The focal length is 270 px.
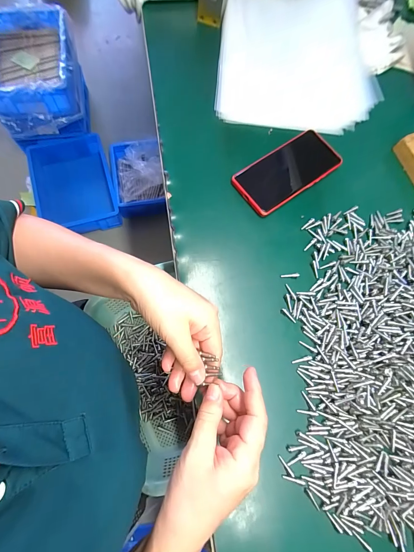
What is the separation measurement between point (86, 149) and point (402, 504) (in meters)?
1.368

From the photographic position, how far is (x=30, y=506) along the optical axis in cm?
14.4

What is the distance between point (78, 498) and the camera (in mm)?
163

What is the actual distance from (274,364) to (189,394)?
132 mm

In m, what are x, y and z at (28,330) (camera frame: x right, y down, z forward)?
(-0.125, 0.039, 0.184)

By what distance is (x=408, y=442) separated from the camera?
314mm

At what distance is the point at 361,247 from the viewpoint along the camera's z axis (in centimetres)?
39.5

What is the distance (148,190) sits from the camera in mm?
1122

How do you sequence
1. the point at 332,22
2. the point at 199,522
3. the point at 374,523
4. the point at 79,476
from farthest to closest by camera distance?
the point at 332,22, the point at 374,523, the point at 199,522, the point at 79,476

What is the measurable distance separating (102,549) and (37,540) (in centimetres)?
5.3

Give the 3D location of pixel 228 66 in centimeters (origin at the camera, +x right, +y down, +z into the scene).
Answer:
(3.7, -36.4, 49.9)

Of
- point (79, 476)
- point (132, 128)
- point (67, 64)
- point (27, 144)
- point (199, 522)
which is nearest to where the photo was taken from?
point (79, 476)

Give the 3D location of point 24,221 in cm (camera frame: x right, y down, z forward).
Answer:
(-20.0, -5.7, 29.3)

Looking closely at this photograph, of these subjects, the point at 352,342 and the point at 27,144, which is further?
the point at 27,144

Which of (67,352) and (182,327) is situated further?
(182,327)

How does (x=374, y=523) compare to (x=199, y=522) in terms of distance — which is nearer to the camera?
(x=199, y=522)

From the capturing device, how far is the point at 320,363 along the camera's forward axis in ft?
1.103

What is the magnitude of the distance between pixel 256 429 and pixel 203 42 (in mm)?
599

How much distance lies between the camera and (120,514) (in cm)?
18.7

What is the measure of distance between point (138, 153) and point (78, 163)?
1.007ft

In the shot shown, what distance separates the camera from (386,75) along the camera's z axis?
1.644 feet

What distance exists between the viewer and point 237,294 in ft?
1.204

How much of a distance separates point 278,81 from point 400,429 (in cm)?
61.3
